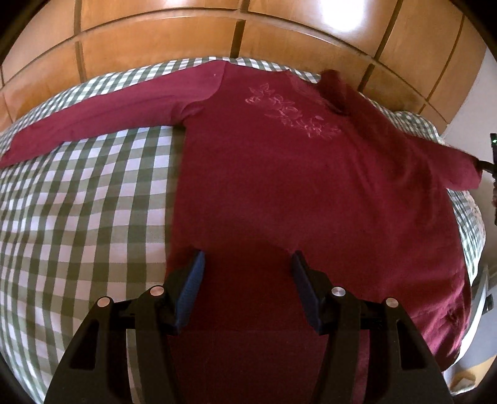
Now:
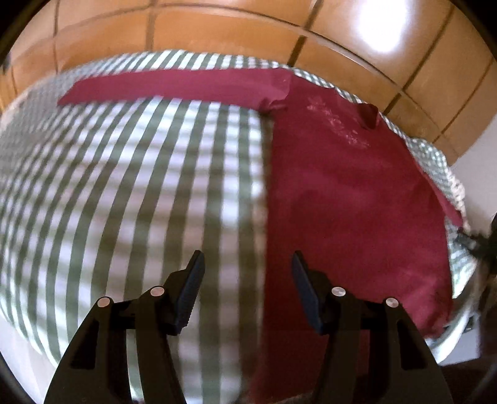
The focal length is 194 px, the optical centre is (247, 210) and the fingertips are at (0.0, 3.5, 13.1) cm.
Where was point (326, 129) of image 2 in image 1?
[269, 123]
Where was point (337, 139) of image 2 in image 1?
[290, 132]
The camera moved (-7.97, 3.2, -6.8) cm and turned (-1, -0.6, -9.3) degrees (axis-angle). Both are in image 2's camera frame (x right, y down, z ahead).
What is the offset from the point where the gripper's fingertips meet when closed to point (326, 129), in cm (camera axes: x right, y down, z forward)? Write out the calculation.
Match in image 1: (269, 123)
Lens distortion: too large to triangulate
Estimated depth ≈ 26.5 cm
Right of the camera ≈ 12.2 cm
Down from the camera ≈ -12.7 cm
From the fingertips = (right, down, depth) − fingertips = (12.2, -12.7, 26.5) − (0.0, 3.5, 13.1) = (12.2, -16.2, 13.4) cm
If I closed now, would that point be between the fingertips? no
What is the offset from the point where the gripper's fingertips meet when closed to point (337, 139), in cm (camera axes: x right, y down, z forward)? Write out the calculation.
Match in image 1: (290, 132)
Lens distortion: too large to triangulate
Estimated depth ≈ 26.1 cm
Right of the camera ≈ 13.9 cm
Down from the camera ≈ -11.1 cm
From the fingertips = (right, down, depth) − fingertips = (13.9, -11.1, 26.1) − (0.0, 3.5, 13.1) = (13.9, -14.6, 13.0) cm
If I closed now, would that point be between the fingertips? no
